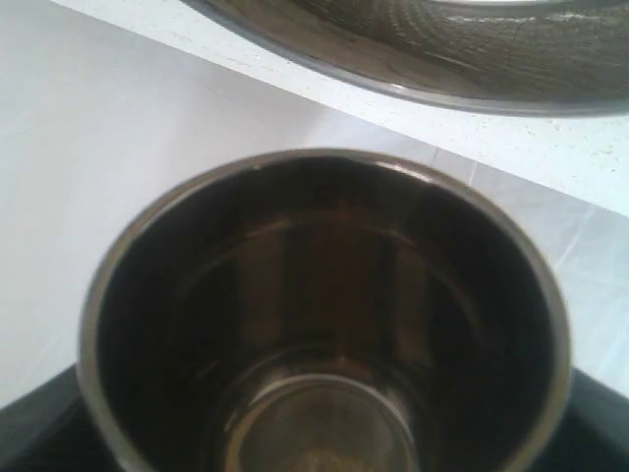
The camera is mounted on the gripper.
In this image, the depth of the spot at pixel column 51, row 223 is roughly 0.44 m.
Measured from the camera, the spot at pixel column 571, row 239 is 0.54 m away.
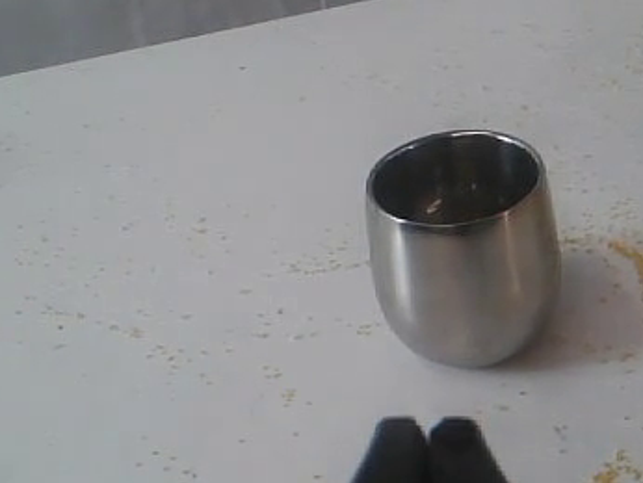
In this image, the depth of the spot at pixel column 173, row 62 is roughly 0.65 m.
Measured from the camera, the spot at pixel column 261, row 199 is 0.48 m away.
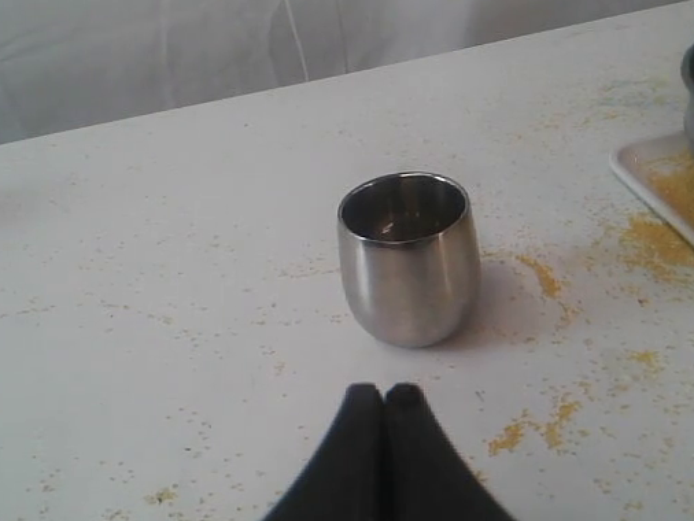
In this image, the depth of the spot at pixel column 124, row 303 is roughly 0.43 m.
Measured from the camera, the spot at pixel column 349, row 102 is 0.63 m away.
